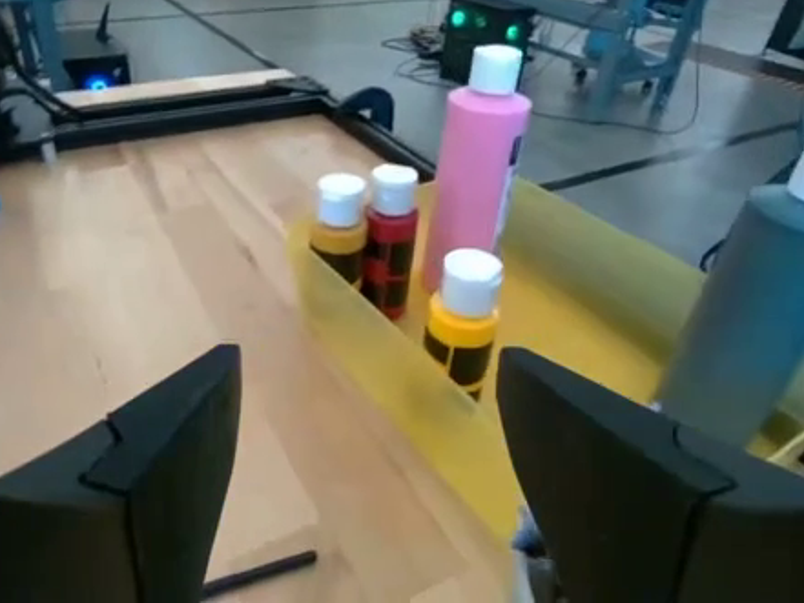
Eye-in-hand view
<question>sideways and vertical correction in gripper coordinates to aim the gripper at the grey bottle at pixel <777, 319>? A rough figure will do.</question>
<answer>The sideways and vertical offset from the gripper's axis to the grey bottle at pixel <777, 319> is 188 millimetres right and 54 millimetres down.</answer>
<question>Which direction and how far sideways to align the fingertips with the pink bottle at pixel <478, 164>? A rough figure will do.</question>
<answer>Something like 84 millimetres right.</answer>
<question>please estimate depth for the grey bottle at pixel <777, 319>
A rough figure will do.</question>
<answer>255 millimetres or so.</answer>
